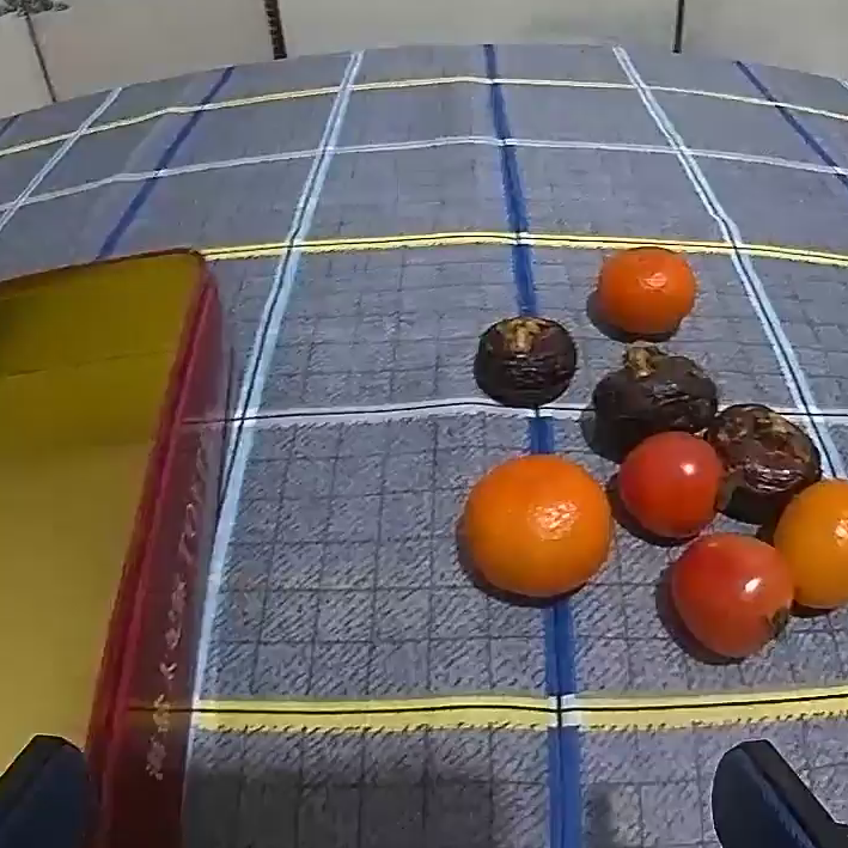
Moving sideways, through which edge could the small orange at pixel (831, 531) leave the frame only after the longer trip: right or left? Answer: left
To slide the orange fruit at pixel (540, 510) horizontally in the image until it touches the small orange at pixel (831, 531), which way does the orange fruit at pixel (540, 510) move, left or right? Answer: right
